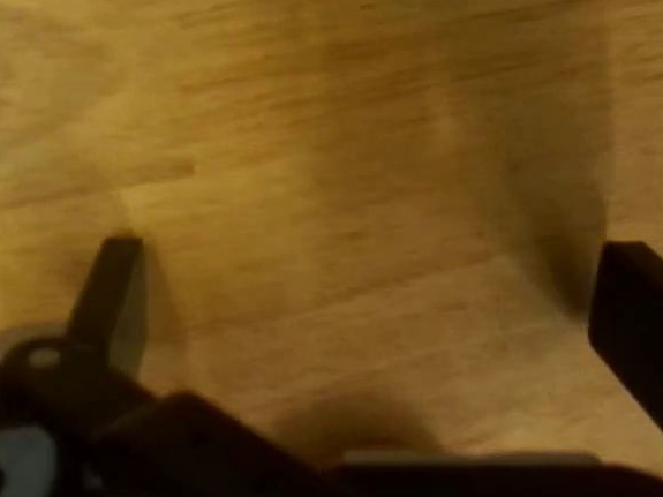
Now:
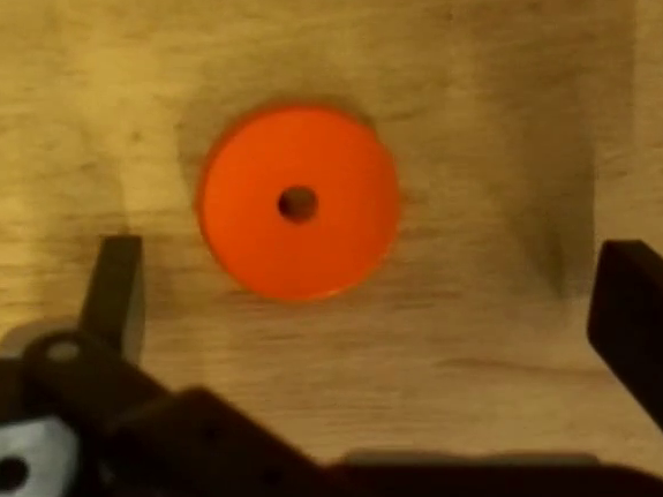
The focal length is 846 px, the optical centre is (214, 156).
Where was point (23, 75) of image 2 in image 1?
hidden
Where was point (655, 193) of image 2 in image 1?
out of view
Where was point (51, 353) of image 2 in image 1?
on the gripper
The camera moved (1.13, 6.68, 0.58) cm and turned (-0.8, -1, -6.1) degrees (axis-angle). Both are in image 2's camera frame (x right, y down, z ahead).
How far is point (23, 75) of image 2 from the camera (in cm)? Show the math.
Match in image 1: hidden, so can't triangulate
Depth by eye ~ 15.7 cm
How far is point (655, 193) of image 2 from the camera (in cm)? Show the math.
Match in image 1: out of view, so can't triangulate
Depth by eye ~ 16.5 cm
